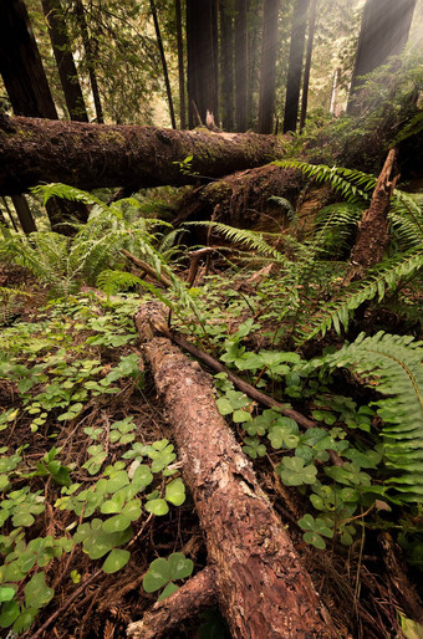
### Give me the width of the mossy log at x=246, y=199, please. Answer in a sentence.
The mossy log at x=246, y=199 is roughly 0.61 m across.

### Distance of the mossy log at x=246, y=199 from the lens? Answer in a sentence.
In this image, the depth of the mossy log at x=246, y=199 is roughly 3.40 m.

